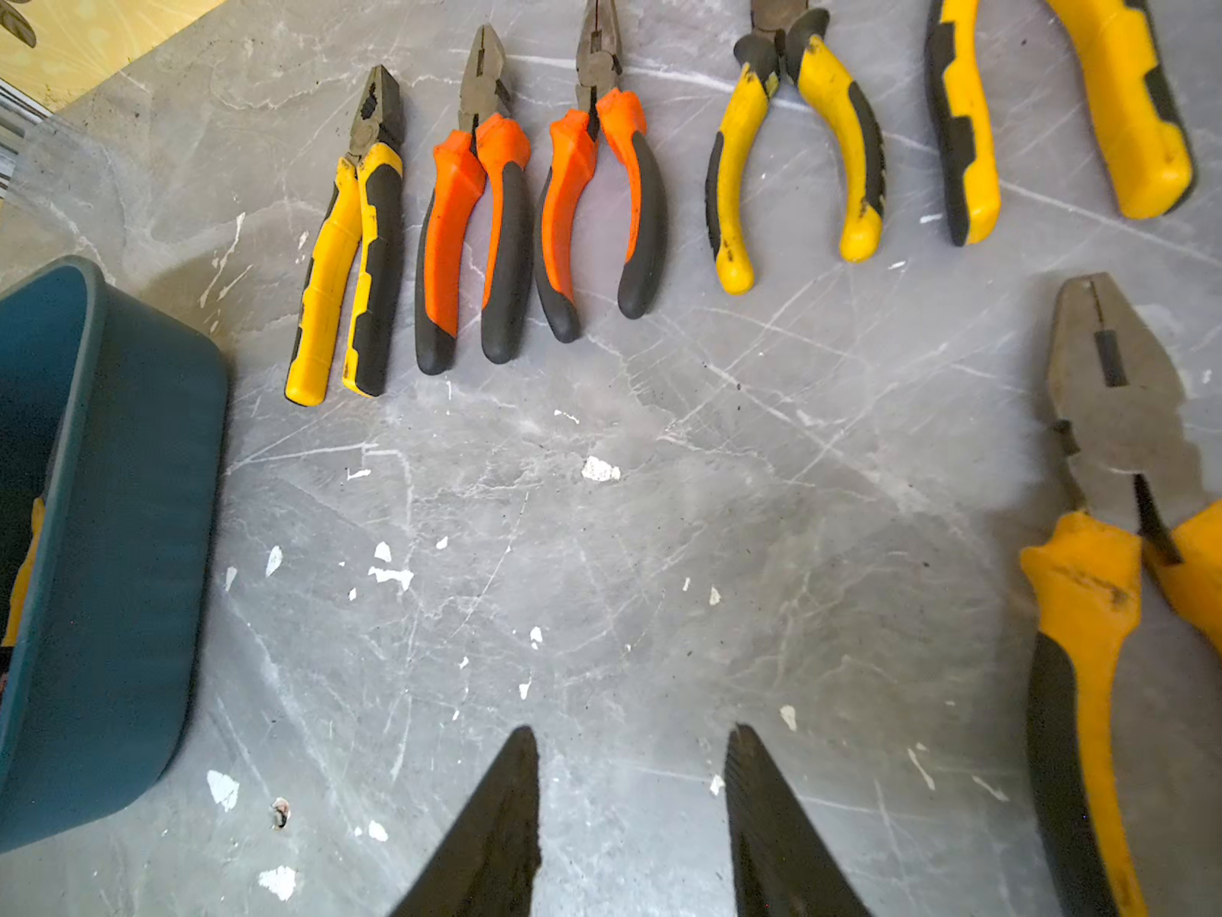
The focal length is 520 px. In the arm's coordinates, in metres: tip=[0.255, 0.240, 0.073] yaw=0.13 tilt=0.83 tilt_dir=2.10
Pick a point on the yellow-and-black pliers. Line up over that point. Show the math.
Yellow-and-black pliers: pixel (363, 215)
Where the gripper would land: (710, 706)
Gap right in the image ≈ -0.158 m
Gap up in the image ≈ 0.197 m
Image right, in the arm's axes = (cos(yaw), sin(yaw)) = (cos(0.13), sin(0.13)) = (0.992, 0.130)
Image up, in the arm's axes = (-sin(yaw), cos(yaw)) = (-0.130, 0.992)
Move = gap right · image right + gap up · image up = -0.158 · (0.992, 0.130) + 0.197 · (-0.130, 0.992) = (-0.182, 0.175) m
New position = tip + move = (0.255, 0.240) + (-0.182, 0.175) = (0.073, 0.415) m
Length of the move = √((-0.182)² + 0.175²) = 0.252 m
Lined up before the move (within 0.02 m)? 0.252 ≥ 0.02, so no
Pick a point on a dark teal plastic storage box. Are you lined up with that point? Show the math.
Dark teal plastic storage box: pixel (17, 380)
Where the gripper would land: (710, 706)
Gap right in the image ≈ -0.351 m
Gap up in the image ≈ 0.132 m
Image right, in the arm's axes = (cos(yaw), sin(yaw)) = (cos(0.13), sin(0.13)) = (0.992, 0.130)
Image up, in the arm's axes = (-sin(yaw), cos(yaw)) = (-0.130, 0.992)
Move = gap right · image right + gap up · image up = -0.351 · (0.992, 0.130) + 0.132 · (-0.130, 0.992) = (-0.365, 0.085) m
New position = tip + move = (0.255, 0.240) + (-0.365, 0.085) = (-0.110, 0.325) m
Length of the move = √((-0.365)² + 0.085²) = 0.375 m
Lined up (within 0.02 m)? 0.375 ≥ 0.02, so no
